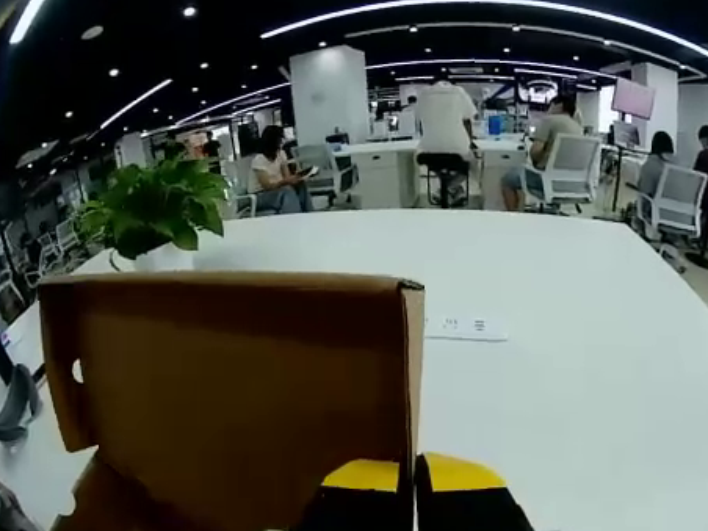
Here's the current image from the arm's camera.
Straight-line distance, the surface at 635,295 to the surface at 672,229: 242.3 cm.
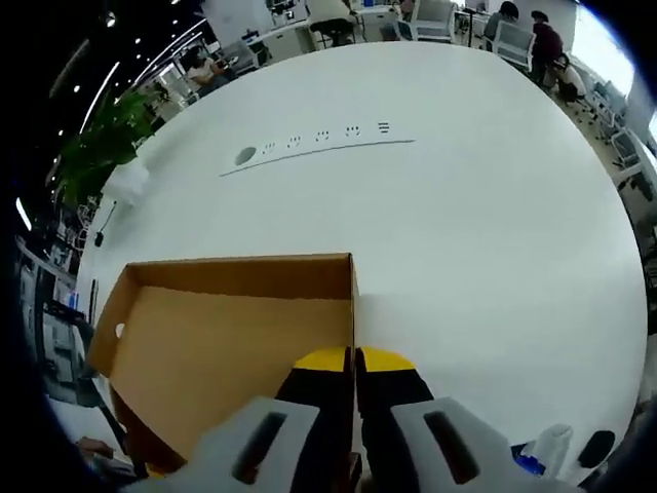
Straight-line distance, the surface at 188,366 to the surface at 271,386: 8.9 cm.
